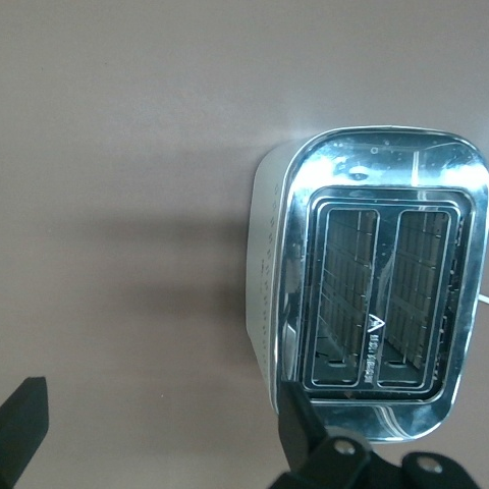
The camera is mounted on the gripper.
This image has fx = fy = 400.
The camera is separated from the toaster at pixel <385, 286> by 0.30 metres.
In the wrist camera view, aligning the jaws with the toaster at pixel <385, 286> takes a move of 0.16 metres right and 0.01 metres up.
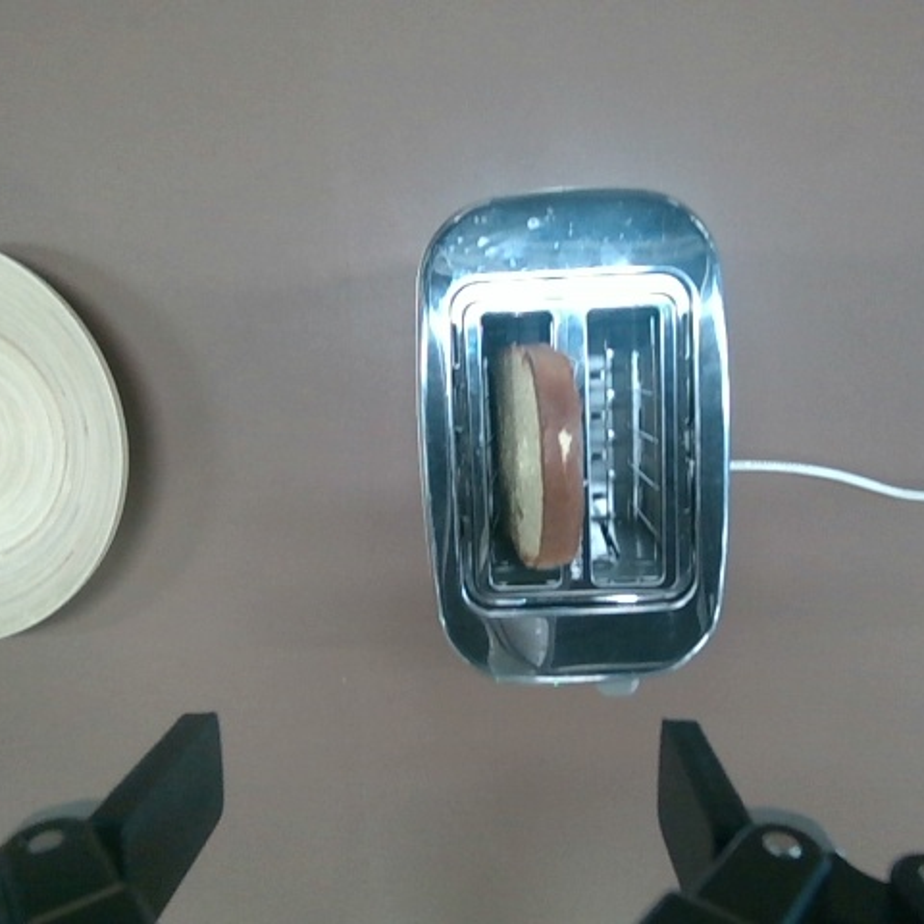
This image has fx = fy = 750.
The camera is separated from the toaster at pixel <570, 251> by 0.36 metres.
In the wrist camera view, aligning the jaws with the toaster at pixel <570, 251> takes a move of 0.05 metres right and 0.14 metres up.
